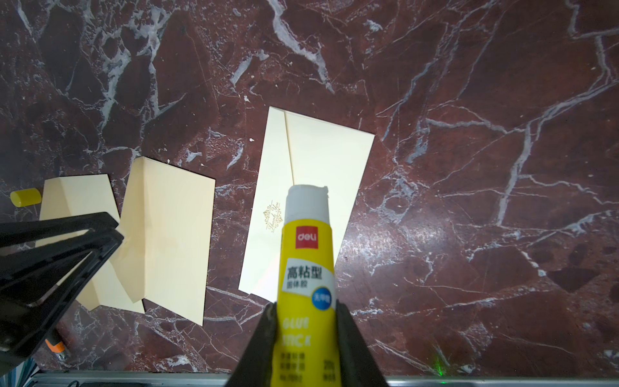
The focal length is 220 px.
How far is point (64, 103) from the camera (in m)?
0.31
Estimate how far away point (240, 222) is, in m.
0.27
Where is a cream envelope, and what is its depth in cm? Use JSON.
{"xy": [160, 262], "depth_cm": 32.7}
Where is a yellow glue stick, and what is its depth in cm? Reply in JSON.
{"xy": [306, 351], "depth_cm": 7.2}
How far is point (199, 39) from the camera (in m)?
0.23
